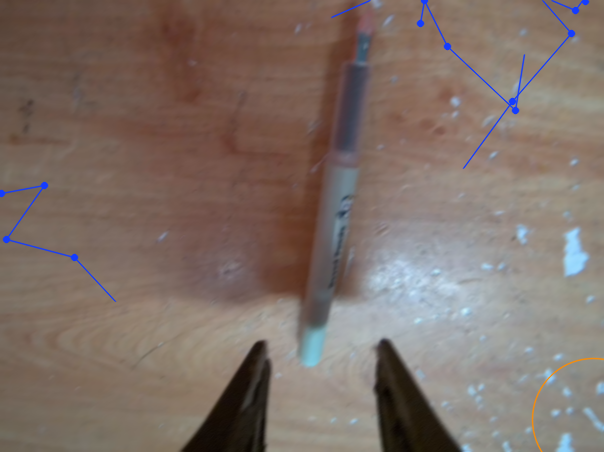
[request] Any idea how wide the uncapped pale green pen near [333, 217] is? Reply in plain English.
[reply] A grasp on the uncapped pale green pen near [333, 217] requires a jaw opening of about 1.2 cm.
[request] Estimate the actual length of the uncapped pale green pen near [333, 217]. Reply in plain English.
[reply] The overall length of the uncapped pale green pen near [333, 217] works out to 12.7 cm.
